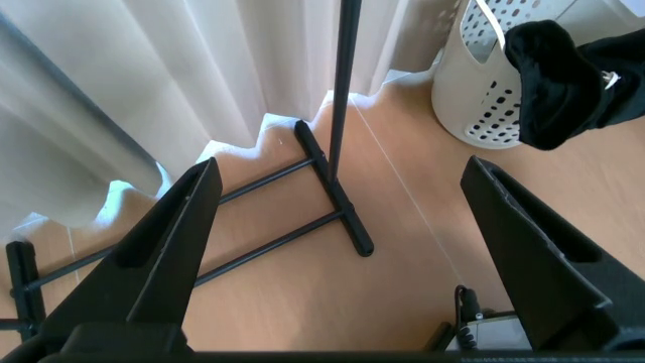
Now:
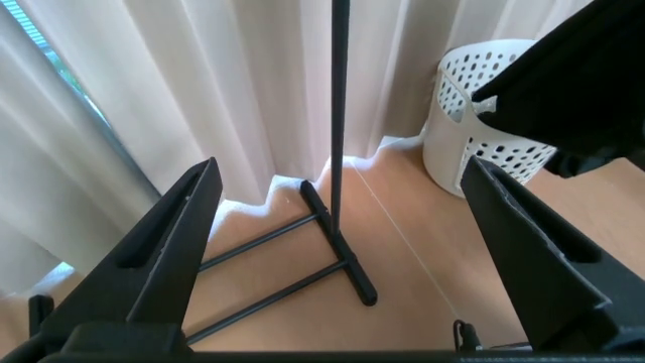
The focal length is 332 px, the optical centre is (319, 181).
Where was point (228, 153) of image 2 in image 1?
[214, 96]
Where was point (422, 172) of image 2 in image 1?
[429, 114]
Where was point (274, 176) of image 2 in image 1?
[266, 115]
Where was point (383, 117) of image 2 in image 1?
[391, 51]
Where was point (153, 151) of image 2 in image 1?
[120, 93]
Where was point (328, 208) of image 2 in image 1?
[325, 152]
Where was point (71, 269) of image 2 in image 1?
[48, 215]
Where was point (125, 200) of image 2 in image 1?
[94, 148]
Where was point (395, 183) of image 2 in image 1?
[399, 125]
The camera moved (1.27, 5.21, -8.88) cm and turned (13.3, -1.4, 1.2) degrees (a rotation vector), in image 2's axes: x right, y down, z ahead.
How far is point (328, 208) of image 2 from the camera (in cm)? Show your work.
Match in image 1: (325, 152)
Lens distortion: small
Corrected for the turn = (325, 152) rotated by (-13.3, 1.4, -1.2) degrees = (333, 229)
Parallax in y = 229 - 208 = 21 px
Pixels from centre = 229 - 181 = 48 px
Depth = (focal length * move down - pixels from centre * move ahead) / parallax = (332 * 5.21 - 48 * (-8.88)) / 21 = (1729.72 - (-426.24)) / 21 = 2155.96 / 21 = 102.7 cm
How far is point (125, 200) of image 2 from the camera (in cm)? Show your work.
Match in image 1: (94, 148)
Lens distortion: small
Corrected for the turn = (94, 148) rotated by (-13.3, 1.4, -1.2) degrees = (105, 230)
Parallax in y = 230 - 200 = 30 px
Pixels from centre = 230 - 181 = 49 px
Depth = (focal length * move down - pixels from centre * move ahead) / parallax = (332 * 5.21 - 49 * (-8.88)) / 30 = (1729.72 - (-435.12)) / 30 = 2164.84 / 30 = 72.2 cm
